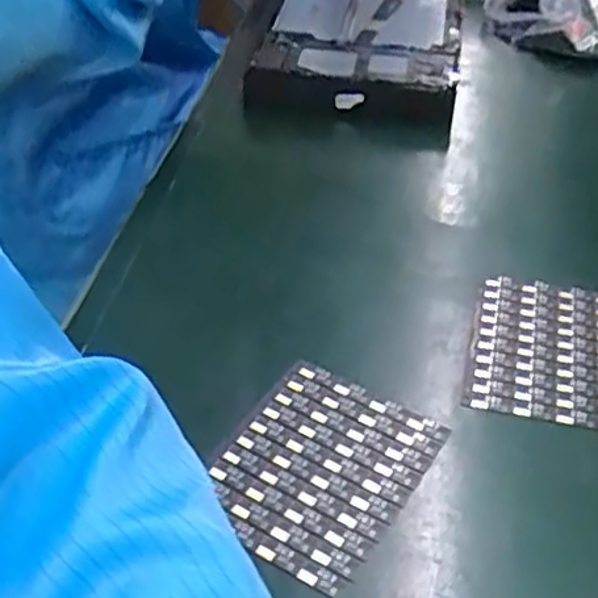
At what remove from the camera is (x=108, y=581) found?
0.729 feet

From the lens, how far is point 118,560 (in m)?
0.224

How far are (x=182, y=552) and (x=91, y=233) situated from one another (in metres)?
0.524

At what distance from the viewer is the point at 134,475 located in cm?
24.5

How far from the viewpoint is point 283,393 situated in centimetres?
37.4

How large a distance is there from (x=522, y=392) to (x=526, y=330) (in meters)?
0.043

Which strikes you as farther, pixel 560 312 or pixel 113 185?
pixel 113 185

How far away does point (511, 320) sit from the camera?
0.408 meters

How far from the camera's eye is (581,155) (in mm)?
713

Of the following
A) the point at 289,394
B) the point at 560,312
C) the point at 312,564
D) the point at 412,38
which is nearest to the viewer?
the point at 312,564

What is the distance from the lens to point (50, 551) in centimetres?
22.3

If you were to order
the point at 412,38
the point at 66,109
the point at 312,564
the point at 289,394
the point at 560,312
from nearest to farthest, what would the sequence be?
the point at 312,564 → the point at 289,394 → the point at 560,312 → the point at 412,38 → the point at 66,109

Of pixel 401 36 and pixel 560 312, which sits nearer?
pixel 560 312

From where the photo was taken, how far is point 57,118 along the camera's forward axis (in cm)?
69.2

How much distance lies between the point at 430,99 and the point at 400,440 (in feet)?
0.985

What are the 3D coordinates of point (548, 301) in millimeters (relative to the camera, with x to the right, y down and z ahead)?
(133, 1, 417)

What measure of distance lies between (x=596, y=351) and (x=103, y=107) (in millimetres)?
491

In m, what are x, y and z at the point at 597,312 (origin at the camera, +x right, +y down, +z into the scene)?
(0.156, 0.007, 0.409)

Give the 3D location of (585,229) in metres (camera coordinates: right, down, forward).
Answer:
(0.302, -0.073, 0.827)

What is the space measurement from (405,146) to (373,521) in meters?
0.311

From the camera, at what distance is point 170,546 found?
0.747ft

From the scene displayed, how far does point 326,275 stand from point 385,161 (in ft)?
0.319

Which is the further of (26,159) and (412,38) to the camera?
(26,159)
